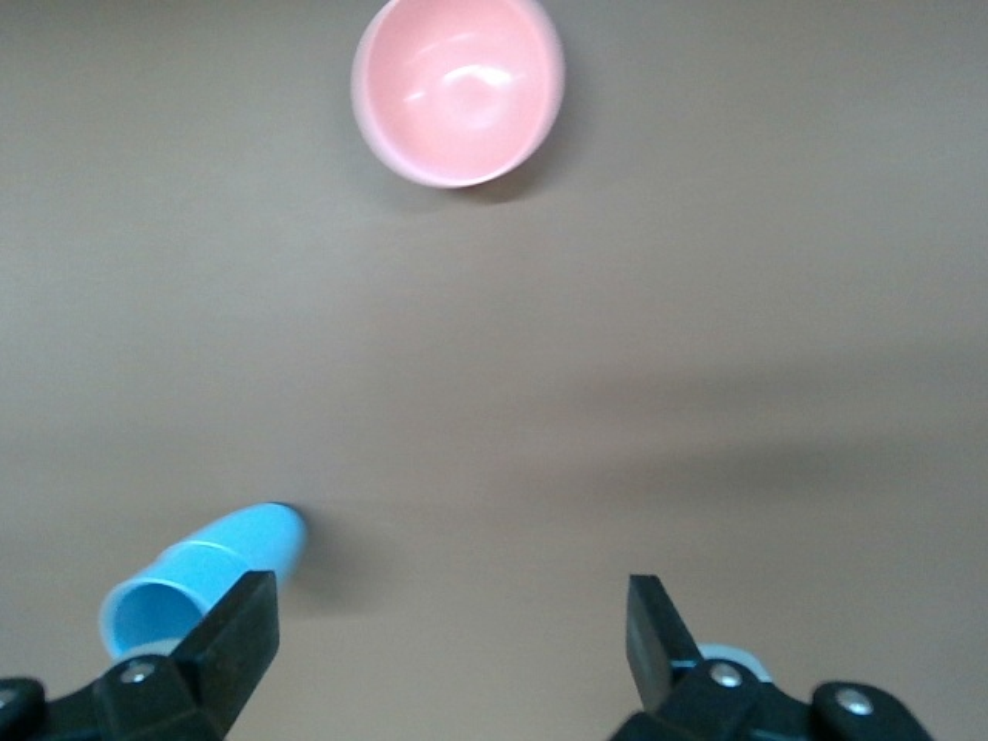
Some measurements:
Does pointing the jaws straight at the pink bowl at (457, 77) require an upward or a downward shift in the gripper camera image?
Shift up, then it points at the pink bowl.
how far is the pink bowl in front of gripper along the direction its pointing
[m]
Around 0.302 m to go.
I need to line up with the pink bowl. How far sideways, in m?
Something like 0.016 m to the left.
